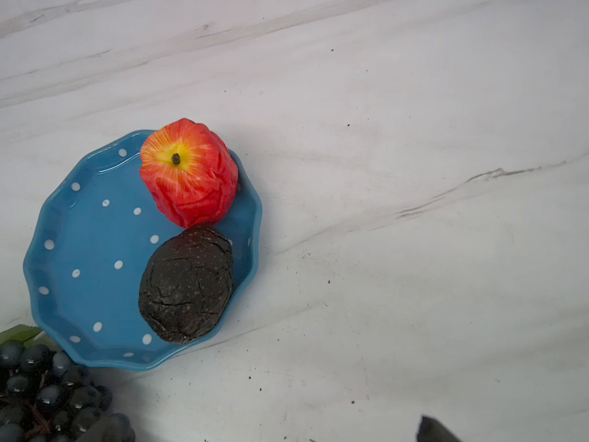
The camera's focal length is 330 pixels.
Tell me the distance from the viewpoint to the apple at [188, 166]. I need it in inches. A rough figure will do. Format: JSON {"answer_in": 9}
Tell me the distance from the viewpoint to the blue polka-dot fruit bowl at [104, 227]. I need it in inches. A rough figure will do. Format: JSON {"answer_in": 11}
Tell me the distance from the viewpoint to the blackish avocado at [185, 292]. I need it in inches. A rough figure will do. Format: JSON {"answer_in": 8}
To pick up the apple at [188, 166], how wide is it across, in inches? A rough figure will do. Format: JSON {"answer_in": 2}
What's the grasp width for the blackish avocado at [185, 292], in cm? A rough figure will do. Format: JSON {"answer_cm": 6}
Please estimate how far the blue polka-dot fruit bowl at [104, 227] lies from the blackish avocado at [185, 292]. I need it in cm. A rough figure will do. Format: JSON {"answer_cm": 13}
